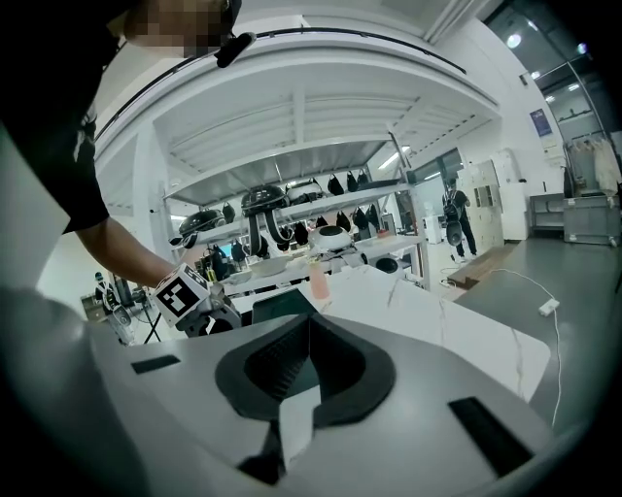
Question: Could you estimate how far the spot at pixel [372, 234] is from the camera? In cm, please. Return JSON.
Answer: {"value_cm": 187.1}

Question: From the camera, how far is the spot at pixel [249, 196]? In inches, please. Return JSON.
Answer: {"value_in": 34.4}

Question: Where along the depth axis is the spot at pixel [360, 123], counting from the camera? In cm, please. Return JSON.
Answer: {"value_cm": 197.9}

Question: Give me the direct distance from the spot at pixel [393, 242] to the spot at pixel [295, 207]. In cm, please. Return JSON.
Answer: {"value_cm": 81.9}

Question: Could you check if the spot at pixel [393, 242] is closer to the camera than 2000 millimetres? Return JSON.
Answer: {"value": true}

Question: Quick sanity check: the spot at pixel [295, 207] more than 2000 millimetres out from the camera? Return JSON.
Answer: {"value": false}

